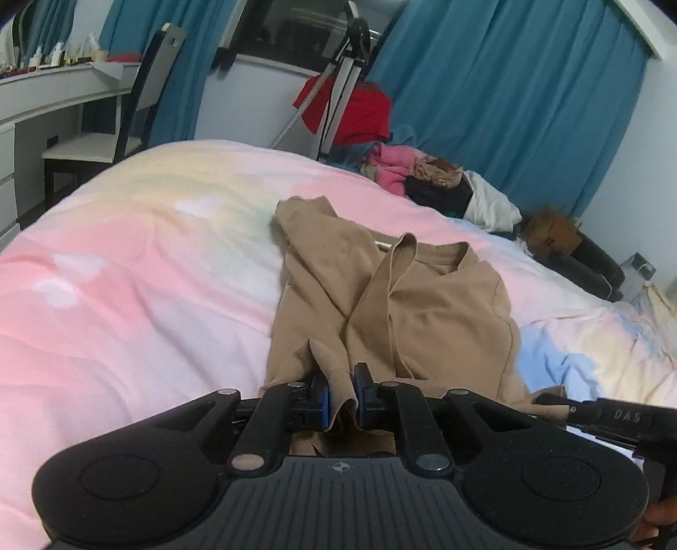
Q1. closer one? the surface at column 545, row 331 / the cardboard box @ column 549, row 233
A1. The surface at column 545, row 331 sits closer.

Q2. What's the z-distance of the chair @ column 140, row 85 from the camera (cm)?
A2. Roughly 73.6 centimetres from the viewpoint.

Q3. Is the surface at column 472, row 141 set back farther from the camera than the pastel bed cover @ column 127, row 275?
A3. Yep.

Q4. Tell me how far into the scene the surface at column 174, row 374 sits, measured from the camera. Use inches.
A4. The camera is 6.6 inches from the surface at column 174, row 374.

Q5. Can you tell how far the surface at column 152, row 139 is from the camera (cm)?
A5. Its depth is about 126.3 centimetres.

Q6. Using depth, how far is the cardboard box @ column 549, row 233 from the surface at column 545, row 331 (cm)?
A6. They're about 139.9 centimetres apart.

